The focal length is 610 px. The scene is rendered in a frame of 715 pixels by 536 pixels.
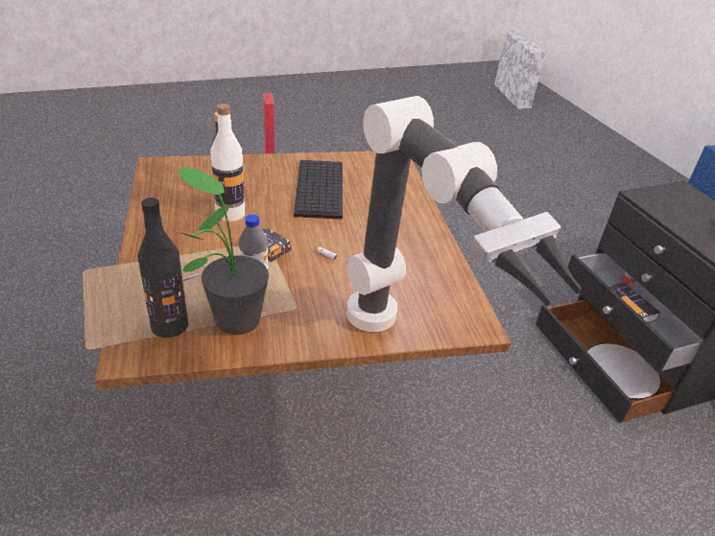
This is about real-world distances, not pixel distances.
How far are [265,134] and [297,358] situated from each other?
5.952 ft

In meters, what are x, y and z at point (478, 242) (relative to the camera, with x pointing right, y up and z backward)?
(0.174, 0.037, -0.878)

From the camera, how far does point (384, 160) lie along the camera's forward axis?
1.060 meters

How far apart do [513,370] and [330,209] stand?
988 mm

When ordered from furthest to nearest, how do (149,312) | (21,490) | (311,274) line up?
1. (21,490)
2. (311,274)
3. (149,312)

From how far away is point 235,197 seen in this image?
1546 millimetres

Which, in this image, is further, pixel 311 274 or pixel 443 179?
pixel 311 274

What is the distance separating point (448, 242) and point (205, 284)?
669 mm

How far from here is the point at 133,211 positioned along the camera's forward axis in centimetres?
158.8

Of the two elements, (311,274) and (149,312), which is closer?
(149,312)

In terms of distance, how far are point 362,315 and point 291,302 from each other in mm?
173

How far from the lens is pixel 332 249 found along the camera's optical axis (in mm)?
1516

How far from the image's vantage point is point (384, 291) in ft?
4.119

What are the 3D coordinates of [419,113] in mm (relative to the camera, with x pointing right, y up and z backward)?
(105, 259, -1018)

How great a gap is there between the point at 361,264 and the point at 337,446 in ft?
2.859

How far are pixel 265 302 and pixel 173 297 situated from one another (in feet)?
0.735

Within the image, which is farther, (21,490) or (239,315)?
(21,490)

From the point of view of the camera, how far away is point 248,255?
51.18 inches

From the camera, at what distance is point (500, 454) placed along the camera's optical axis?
1.896m

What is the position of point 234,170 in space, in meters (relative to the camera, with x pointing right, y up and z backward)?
(-0.305, 0.243, -1.500)

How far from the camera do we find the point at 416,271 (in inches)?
57.85

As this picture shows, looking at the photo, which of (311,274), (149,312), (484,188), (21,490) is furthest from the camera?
(21,490)

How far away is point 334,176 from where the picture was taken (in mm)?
1772
